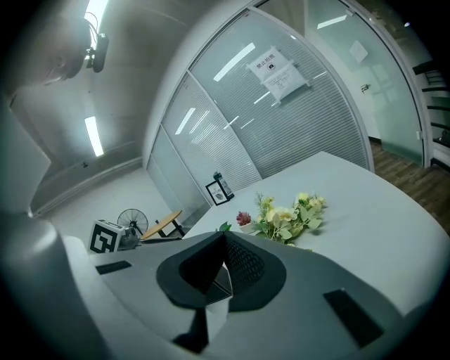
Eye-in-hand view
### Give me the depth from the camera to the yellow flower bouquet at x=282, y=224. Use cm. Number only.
23.0

